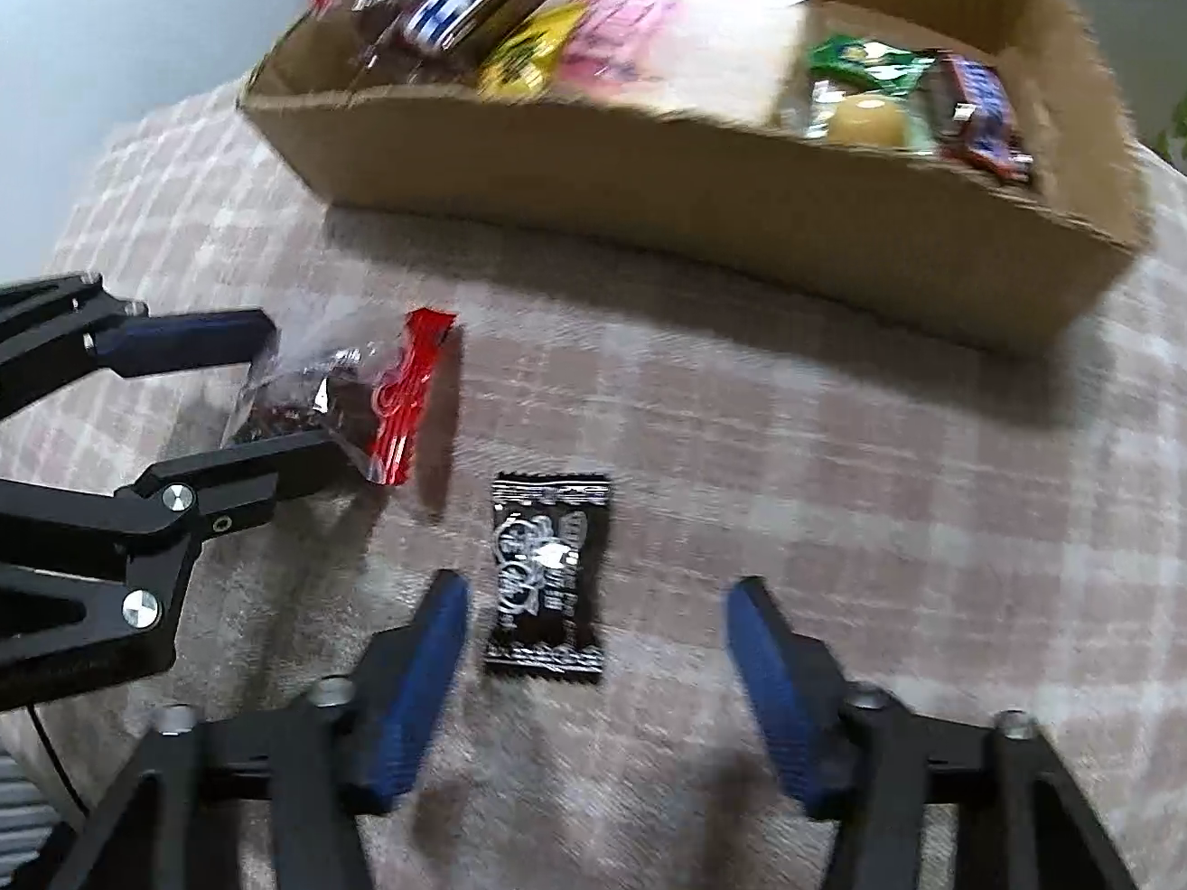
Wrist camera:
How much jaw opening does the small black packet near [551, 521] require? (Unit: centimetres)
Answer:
2.4 cm
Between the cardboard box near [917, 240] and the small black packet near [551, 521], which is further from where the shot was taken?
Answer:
the small black packet
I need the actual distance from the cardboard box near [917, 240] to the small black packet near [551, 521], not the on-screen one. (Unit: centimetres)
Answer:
10.5 cm
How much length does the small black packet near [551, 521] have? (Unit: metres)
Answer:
0.048 m
